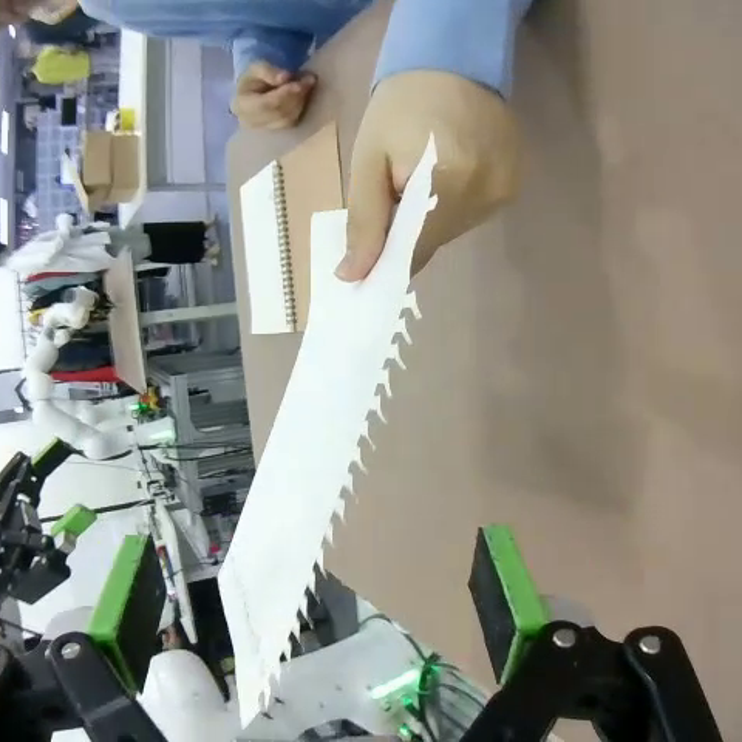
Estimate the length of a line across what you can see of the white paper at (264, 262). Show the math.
Real span ≈ 20.8 cm
Endpoints: (257, 173), (271, 332)
Span in the image = √((271 − 257)² + (332 − 173)²) = 160 px
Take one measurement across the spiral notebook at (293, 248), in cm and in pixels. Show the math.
Real span ≈ 20.5 cm
Endpoints: (289, 154), (298, 330)
Span in the image = √((298 − 289)² + (330 − 154)²) = 176 px
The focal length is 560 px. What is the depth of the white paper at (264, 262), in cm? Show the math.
Distance from the camera = focal length × real span / span in the image = 560 × 20.8 / 160 = 72.8 cm
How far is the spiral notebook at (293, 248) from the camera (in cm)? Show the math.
Distance from the camera = focal length × real span / span in the image = 560 × 20.5 / 176 = 65.2 cm
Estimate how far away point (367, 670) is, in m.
0.753
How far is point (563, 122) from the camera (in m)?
0.277
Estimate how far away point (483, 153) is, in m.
0.223
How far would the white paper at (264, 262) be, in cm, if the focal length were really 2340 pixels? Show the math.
Distance from the camera = focal length × real span / span in the image = 2340 × 20.8 / 160 = 304.2 cm
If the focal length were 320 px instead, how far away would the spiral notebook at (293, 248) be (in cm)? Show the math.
Distance from the camera = focal length × real span / span in the image = 320 × 20.5 / 176 = 37.3 cm
